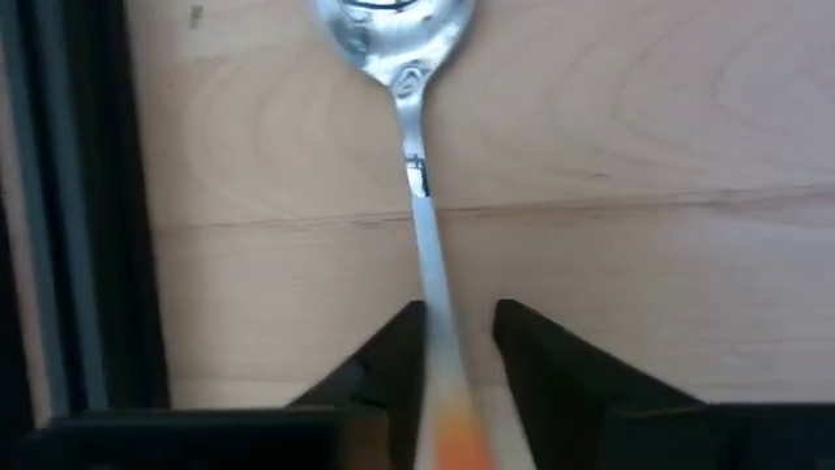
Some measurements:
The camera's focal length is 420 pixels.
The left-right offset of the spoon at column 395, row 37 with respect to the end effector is 1.6 cm to the left.
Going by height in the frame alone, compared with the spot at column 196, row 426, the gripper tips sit higher.
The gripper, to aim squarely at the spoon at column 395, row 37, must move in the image up.
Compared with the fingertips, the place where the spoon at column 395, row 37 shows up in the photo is higher.
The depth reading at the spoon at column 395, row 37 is 9.6 cm.
